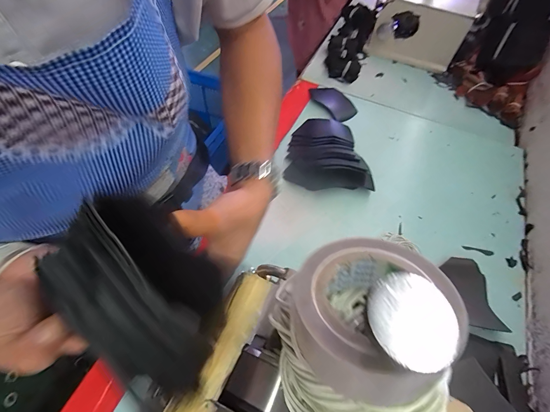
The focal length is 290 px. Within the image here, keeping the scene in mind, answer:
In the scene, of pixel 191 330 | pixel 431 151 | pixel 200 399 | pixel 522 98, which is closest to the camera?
pixel 191 330

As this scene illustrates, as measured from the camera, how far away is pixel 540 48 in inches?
28.36

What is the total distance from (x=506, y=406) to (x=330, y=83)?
721mm

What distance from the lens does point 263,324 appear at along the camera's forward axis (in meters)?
0.300

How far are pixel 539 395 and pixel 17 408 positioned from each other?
140.4cm

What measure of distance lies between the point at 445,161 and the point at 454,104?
0.237 metres

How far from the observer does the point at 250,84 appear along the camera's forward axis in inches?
12.48

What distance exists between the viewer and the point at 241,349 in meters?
0.281

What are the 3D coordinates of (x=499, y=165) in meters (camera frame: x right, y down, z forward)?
(0.469, -0.084, 0.615)

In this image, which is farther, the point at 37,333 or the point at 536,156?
the point at 536,156

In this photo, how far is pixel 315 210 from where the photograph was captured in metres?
0.543

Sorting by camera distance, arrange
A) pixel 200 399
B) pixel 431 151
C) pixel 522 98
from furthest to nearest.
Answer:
1. pixel 522 98
2. pixel 431 151
3. pixel 200 399

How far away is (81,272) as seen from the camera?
0.606 feet

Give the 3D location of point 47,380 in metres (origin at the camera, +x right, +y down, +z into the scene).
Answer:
(-0.774, 0.592, 0.997)

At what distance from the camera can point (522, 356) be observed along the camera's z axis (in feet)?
1.389

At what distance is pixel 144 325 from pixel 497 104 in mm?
899

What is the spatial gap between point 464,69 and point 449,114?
0.555 ft

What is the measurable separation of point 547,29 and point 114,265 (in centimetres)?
100.4

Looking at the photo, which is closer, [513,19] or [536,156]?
[536,156]

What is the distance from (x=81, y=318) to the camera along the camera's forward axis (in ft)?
0.560

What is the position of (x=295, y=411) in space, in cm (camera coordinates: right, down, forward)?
(0.9, 8.8, 12.5)

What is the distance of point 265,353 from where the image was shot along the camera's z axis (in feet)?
0.904
